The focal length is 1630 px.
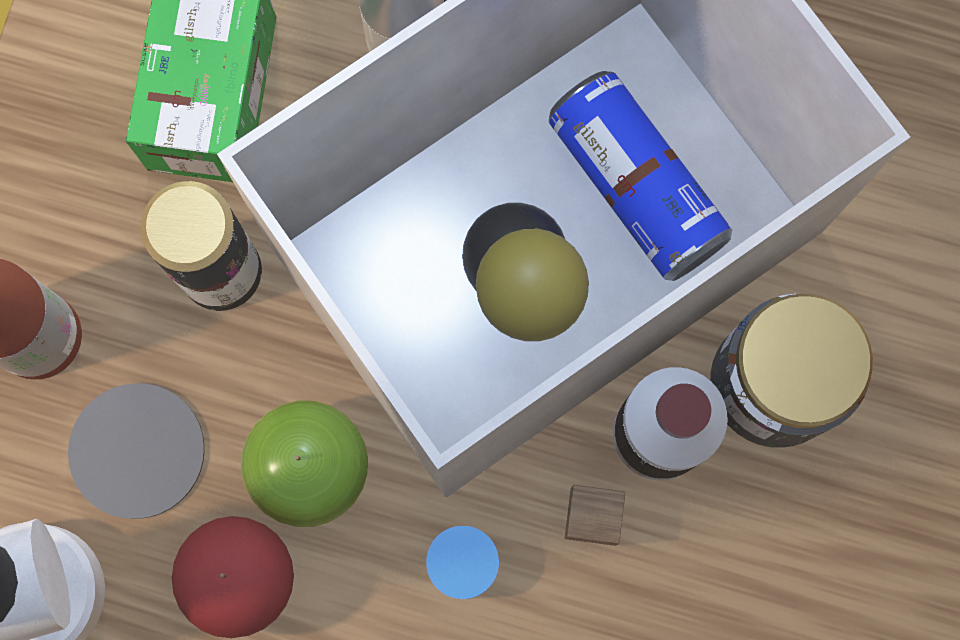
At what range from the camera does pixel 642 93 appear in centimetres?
107.9

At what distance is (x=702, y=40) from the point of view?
3.365 ft

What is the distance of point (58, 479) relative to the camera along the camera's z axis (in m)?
1.037

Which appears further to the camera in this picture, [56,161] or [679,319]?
[56,161]

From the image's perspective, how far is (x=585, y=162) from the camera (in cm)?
103.4

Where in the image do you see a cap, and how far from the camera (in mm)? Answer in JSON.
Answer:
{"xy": [462, 562], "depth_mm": 1003}

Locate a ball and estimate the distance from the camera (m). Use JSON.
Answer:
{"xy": [532, 285], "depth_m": 0.930}

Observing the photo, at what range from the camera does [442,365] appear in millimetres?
1047

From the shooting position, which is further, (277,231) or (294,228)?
(294,228)

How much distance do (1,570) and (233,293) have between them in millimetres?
233

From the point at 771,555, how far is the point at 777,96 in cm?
28.8

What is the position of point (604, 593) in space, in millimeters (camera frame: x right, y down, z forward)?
(78, 172, 1026)

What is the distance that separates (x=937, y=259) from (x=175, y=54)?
505 millimetres

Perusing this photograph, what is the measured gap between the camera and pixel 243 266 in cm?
99.0

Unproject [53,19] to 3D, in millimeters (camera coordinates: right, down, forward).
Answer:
(-285, -201, 1090)

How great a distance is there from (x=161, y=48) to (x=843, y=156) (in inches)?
16.55

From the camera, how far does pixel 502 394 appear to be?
3.426 feet

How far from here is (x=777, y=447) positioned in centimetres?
103.5

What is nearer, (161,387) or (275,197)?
(275,197)
